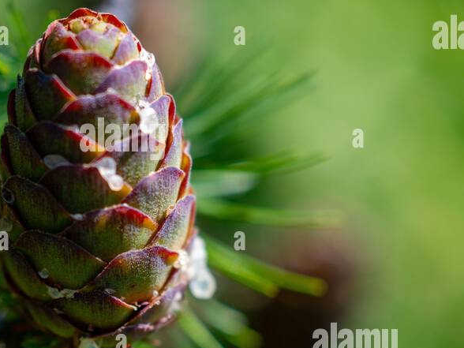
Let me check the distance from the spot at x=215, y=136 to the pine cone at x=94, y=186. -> ~0.048 meters.
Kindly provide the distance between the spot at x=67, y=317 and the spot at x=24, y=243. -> ~0.009 meters.
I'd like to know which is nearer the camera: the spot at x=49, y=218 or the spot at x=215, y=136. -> The spot at x=49, y=218.
